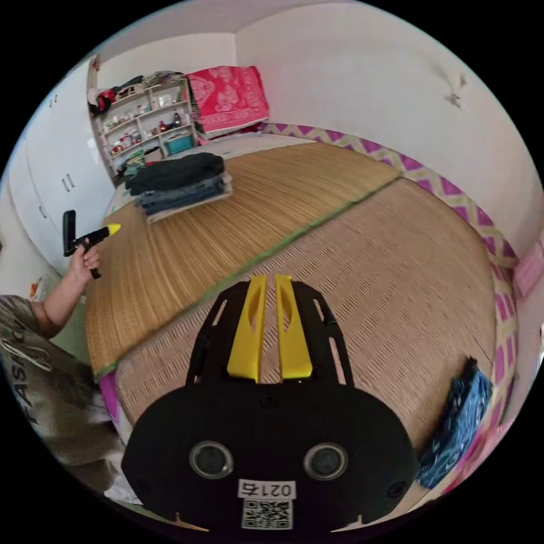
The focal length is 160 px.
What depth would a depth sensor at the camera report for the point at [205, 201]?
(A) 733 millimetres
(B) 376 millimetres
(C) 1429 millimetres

(A)

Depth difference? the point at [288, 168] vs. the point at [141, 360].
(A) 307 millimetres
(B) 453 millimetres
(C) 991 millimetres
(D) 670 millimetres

(D)

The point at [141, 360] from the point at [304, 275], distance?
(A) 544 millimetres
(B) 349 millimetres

(A)

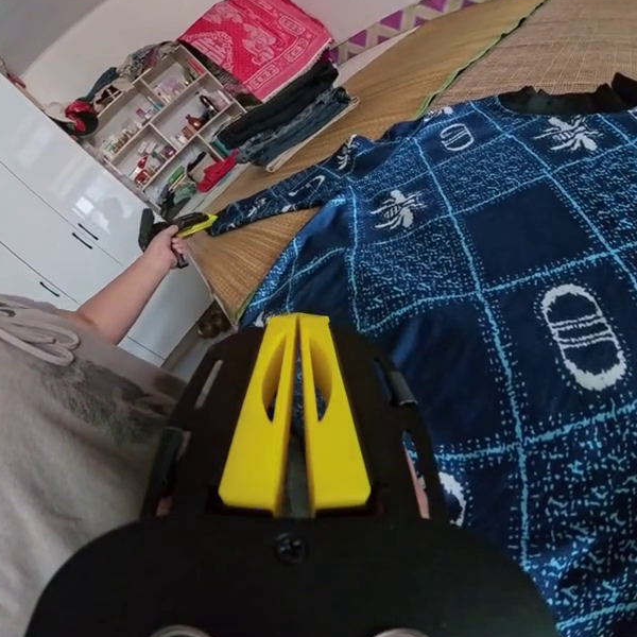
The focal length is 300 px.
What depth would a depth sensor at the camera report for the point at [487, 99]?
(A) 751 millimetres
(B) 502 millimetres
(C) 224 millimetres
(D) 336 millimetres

(B)

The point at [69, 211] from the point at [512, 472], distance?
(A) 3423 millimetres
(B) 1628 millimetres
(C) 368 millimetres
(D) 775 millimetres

(A)

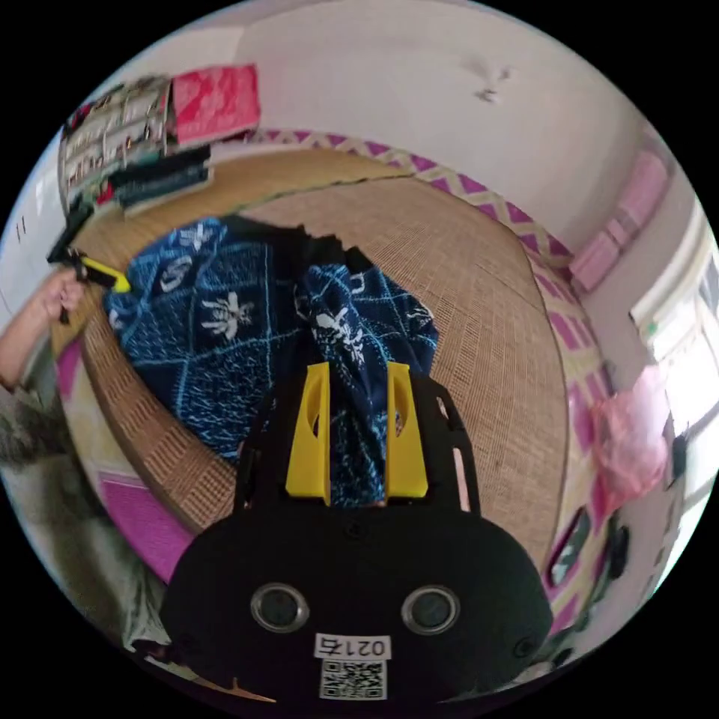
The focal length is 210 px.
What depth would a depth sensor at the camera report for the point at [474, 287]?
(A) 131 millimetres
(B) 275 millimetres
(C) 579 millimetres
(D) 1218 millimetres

(C)

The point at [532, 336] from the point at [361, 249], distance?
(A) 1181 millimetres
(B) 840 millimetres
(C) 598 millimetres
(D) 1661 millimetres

(C)

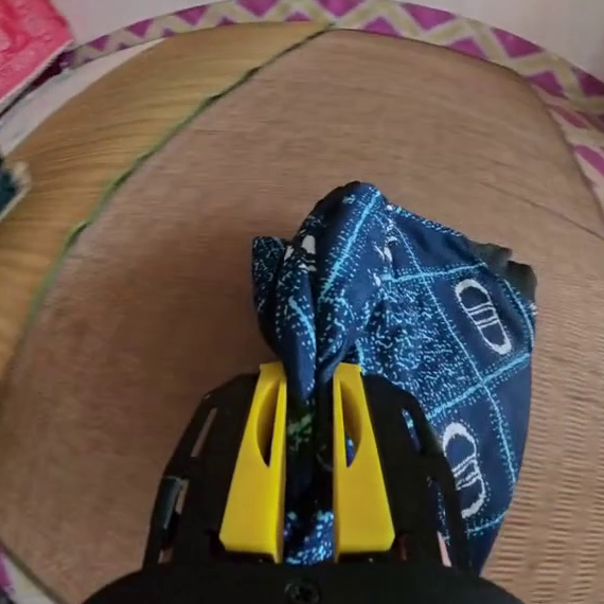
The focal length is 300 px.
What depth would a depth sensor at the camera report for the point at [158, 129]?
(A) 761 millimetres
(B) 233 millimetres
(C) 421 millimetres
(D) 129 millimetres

(A)

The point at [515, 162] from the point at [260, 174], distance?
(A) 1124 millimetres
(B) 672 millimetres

(B)

